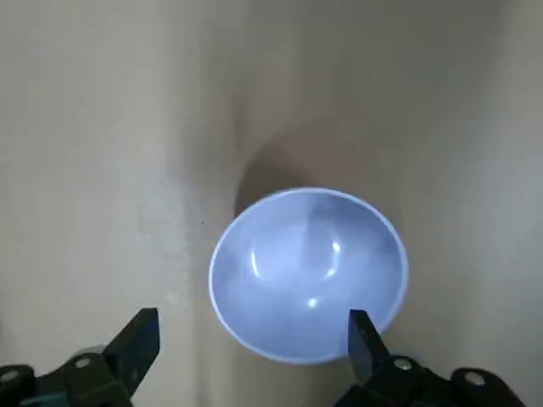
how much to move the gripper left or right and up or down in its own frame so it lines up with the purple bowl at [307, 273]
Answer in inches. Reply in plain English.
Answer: The sideways and vertical offset from the gripper's axis to the purple bowl at [307, 273] is 1.4 inches right and 0.8 inches down.
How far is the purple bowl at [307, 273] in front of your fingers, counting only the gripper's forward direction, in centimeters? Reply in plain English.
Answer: The approach depth from the fingertips to the purple bowl at [307, 273] is about 12.2 centimeters.
